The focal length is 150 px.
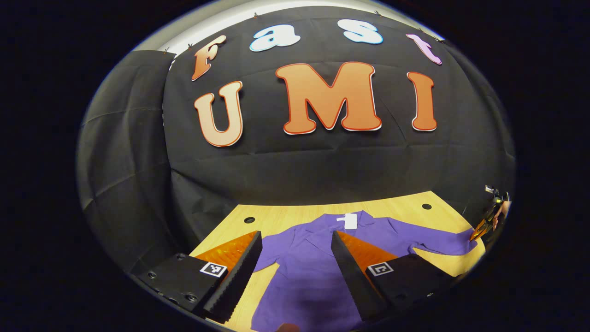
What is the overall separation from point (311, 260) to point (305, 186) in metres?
0.40

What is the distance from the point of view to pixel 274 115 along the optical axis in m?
0.56

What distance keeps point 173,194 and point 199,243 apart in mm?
460

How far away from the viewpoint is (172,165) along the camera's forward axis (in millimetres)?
748

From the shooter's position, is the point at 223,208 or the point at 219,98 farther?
the point at 223,208

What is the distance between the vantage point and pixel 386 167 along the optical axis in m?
0.56

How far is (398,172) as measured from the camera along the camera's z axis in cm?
55.3

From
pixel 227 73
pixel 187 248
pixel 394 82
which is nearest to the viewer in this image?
pixel 394 82

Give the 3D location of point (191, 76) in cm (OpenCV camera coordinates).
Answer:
(-59.0, -61.2, 51.8)

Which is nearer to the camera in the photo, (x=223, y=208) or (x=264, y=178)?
(x=264, y=178)

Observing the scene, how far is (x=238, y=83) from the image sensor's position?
51.6cm

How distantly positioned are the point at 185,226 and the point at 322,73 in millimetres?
1301

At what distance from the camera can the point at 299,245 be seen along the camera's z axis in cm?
47.7

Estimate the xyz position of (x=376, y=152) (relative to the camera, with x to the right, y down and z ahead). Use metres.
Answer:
(0.338, -0.081, 0.534)

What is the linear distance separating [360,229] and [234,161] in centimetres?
66.9

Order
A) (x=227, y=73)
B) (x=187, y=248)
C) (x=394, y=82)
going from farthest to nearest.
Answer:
(x=187, y=248) → (x=227, y=73) → (x=394, y=82)

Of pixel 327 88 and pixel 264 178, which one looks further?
pixel 264 178

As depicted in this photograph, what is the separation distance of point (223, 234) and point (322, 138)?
25.55 inches

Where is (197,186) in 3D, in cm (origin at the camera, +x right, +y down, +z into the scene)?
(-63.6, 12.8, 81.8)

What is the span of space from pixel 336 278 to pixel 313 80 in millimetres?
747

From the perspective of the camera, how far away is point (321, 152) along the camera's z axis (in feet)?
1.98

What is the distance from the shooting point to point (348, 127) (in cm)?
51.7

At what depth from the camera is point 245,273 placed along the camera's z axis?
8.4cm
